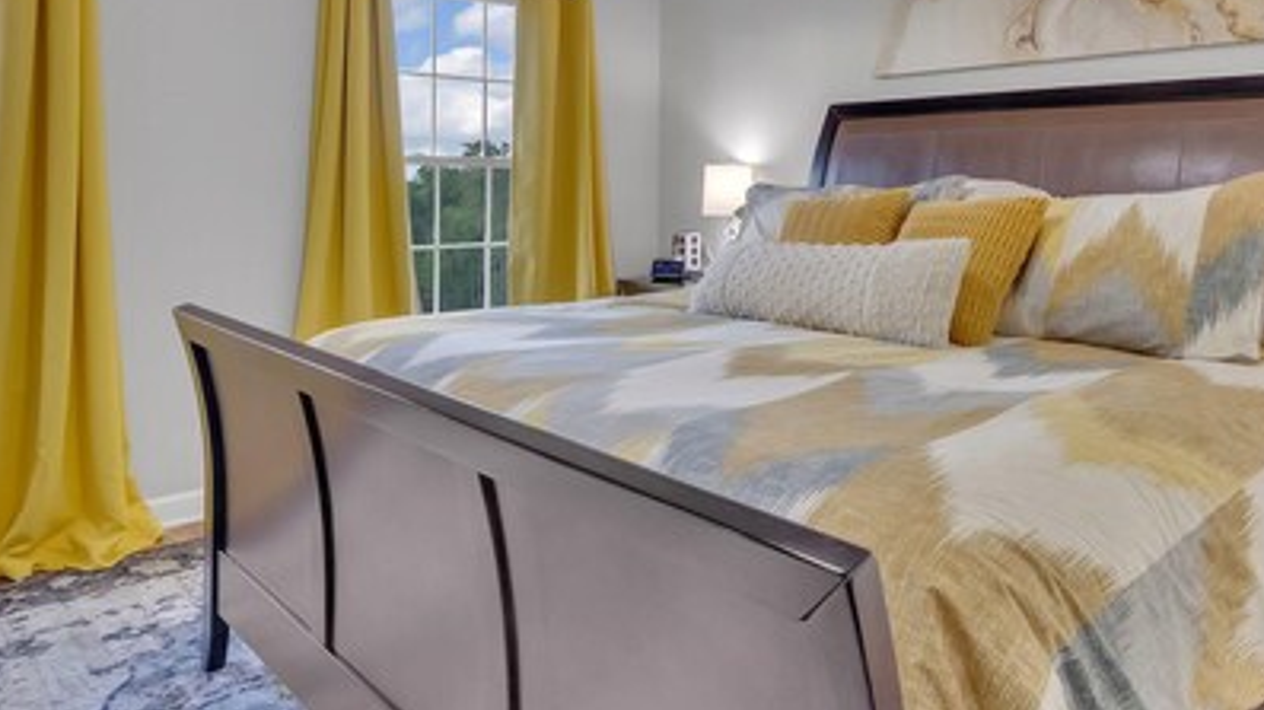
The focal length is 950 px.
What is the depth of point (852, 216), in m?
2.610
